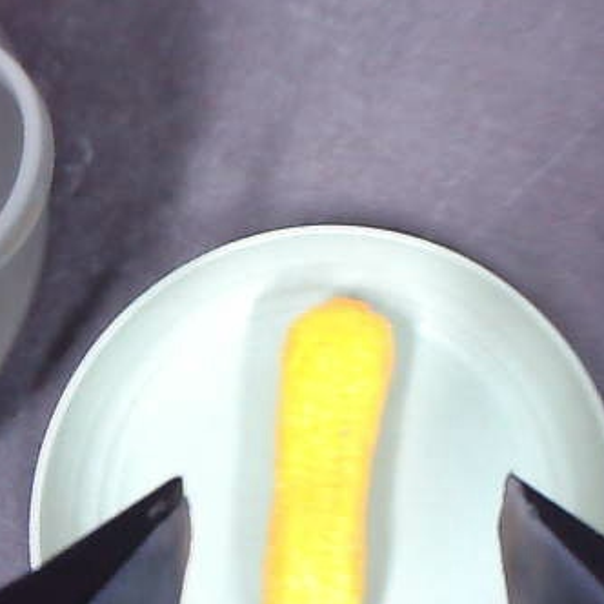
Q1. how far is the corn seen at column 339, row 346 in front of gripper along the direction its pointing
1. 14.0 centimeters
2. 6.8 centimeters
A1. 1

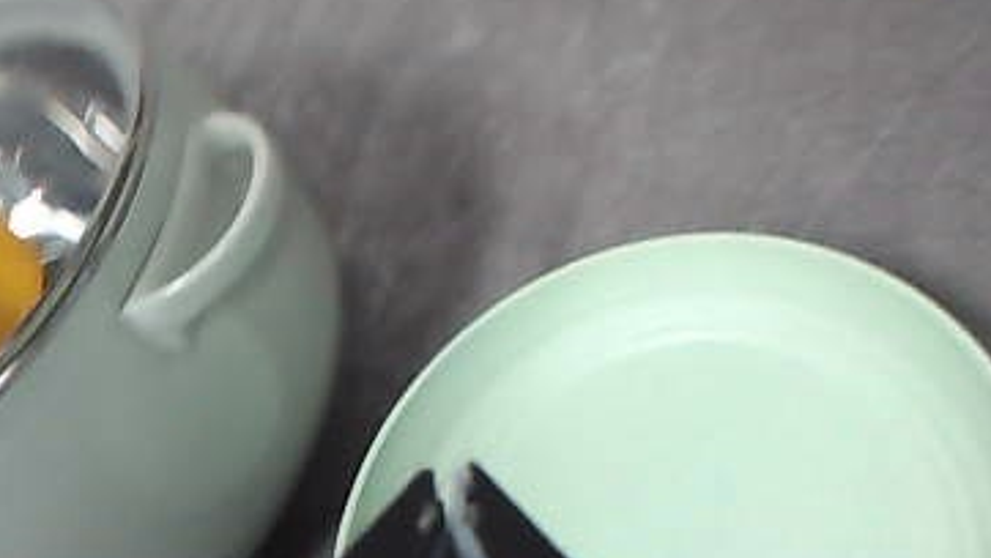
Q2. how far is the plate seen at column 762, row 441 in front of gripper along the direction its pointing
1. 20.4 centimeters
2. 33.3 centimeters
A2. 1

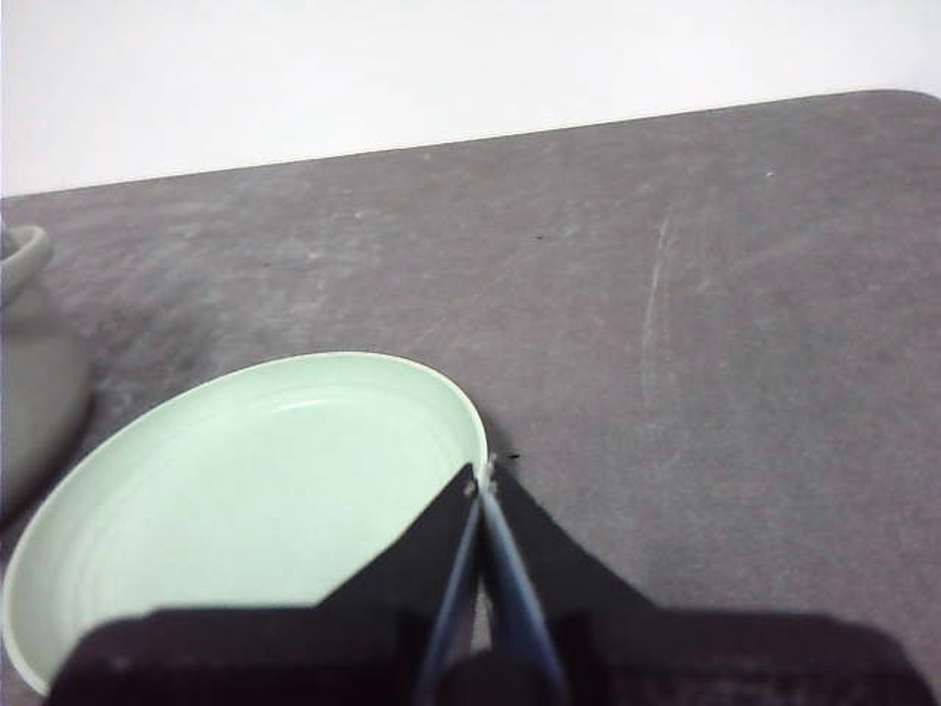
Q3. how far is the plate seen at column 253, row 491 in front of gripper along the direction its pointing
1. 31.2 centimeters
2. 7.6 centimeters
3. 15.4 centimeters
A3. 3

